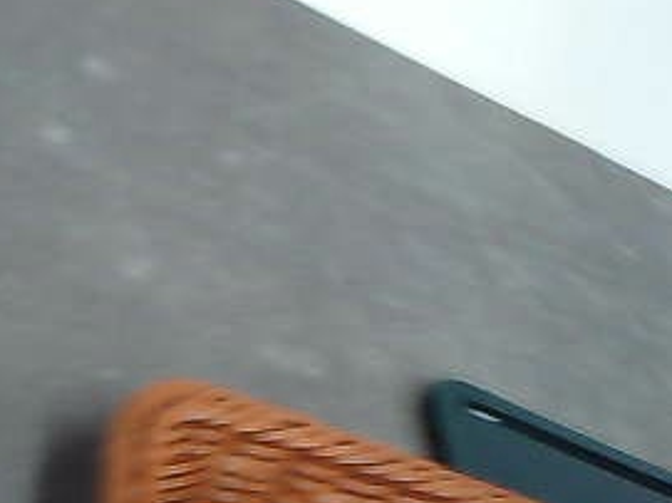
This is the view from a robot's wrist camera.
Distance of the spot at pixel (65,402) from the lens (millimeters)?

394 mm

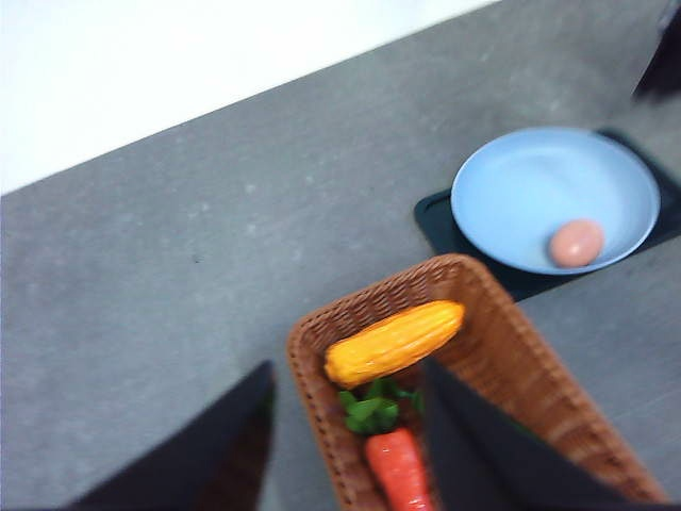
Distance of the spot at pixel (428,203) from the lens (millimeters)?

582 mm

